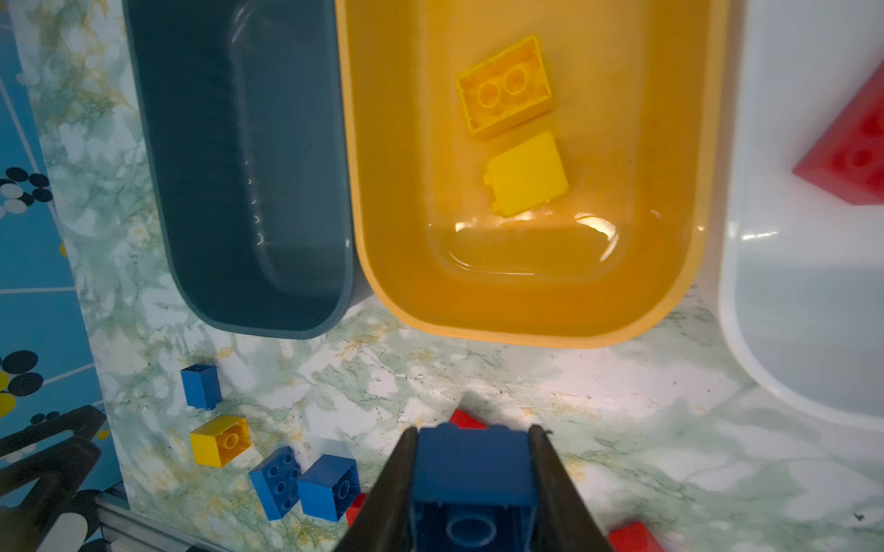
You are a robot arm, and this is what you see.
Operator: If this were one lens of a stereo pair, which would show the smaller disparity between left and right images: the square yellow brick @ (526, 179) or the blue brick @ (329, 481)?
Robot: The blue brick.
Operator: If the arm was aimed at the square yellow brick @ (526, 179) but stopped at the blue brick @ (329, 481), on which side of its target did it miss, right or left?
Robot: Left.
Operator: Sliding the blue brick @ (329, 481) away from the square yellow brick @ (526, 179)? Push it left or right, as the camera sees it?
Robot: Left.
Operator: If you rotated this photo by 180 degrees, would the square yellow brick @ (526, 179) be the lower of the two, compared with the blue brick @ (329, 481)?
Robot: Yes.
Operator: Is `depth(the square yellow brick @ (526, 179)) - depth(the blue brick @ (329, 481))` negative or positive?
Robot: Negative.
